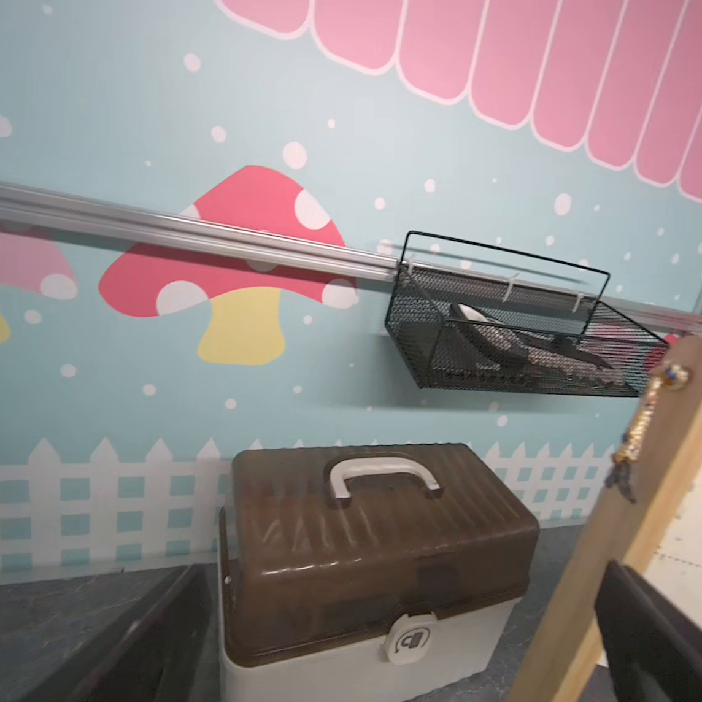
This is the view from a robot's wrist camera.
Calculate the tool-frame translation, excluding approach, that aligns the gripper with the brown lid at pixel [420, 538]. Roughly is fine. right by 0.02 m, down by 0.23 m
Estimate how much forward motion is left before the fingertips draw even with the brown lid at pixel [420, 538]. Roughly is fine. around 0.22 m
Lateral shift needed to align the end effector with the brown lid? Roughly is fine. right by 0.02 m
